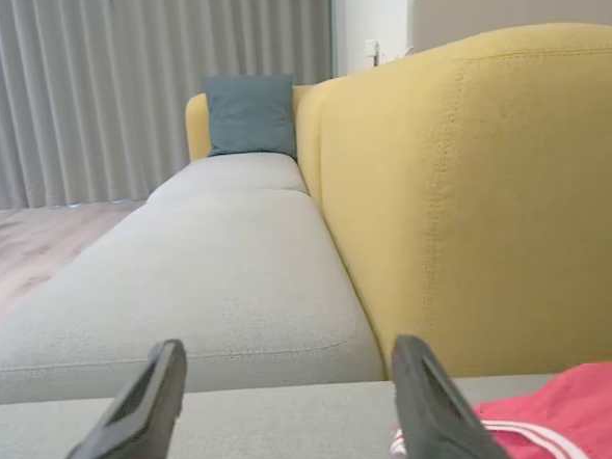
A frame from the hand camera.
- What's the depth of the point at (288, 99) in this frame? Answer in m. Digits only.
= 2.876
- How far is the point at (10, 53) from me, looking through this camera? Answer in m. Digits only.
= 3.523
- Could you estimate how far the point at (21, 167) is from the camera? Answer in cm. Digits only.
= 370.0
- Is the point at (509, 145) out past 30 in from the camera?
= no
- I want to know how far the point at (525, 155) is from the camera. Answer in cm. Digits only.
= 52.3
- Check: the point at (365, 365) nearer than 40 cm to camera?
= no
